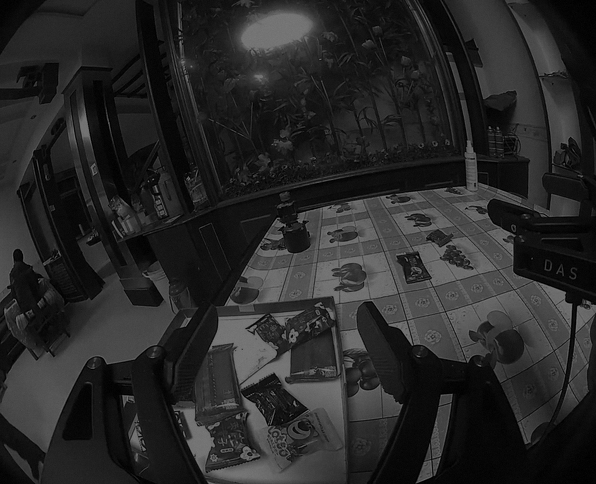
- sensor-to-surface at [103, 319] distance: 6.2 ft
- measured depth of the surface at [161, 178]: 4.9 ft
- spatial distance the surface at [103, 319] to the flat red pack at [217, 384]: 8.9 ft
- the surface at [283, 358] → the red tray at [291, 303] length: 0.3 ft
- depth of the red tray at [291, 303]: 1.1 ft
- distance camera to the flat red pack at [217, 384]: 0.7 ft
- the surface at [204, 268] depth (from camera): 5.2 ft
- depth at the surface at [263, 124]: 4.4 ft
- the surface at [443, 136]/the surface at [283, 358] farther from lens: The surface at [443, 136]
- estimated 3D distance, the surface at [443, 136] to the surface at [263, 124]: 4.0 ft
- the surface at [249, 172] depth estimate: 4.8 ft
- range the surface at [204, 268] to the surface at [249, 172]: 2.5 ft
